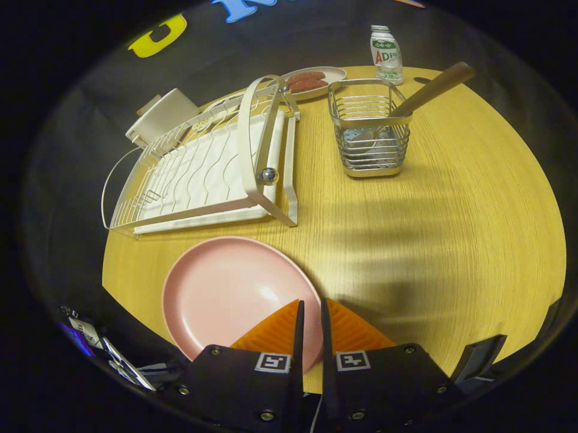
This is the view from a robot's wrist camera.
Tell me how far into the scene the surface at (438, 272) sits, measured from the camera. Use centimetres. 13.6 cm
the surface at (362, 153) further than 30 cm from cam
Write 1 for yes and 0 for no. 0
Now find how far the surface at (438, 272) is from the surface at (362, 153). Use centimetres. 15.8 cm
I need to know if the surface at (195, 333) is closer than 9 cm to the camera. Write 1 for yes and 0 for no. 0
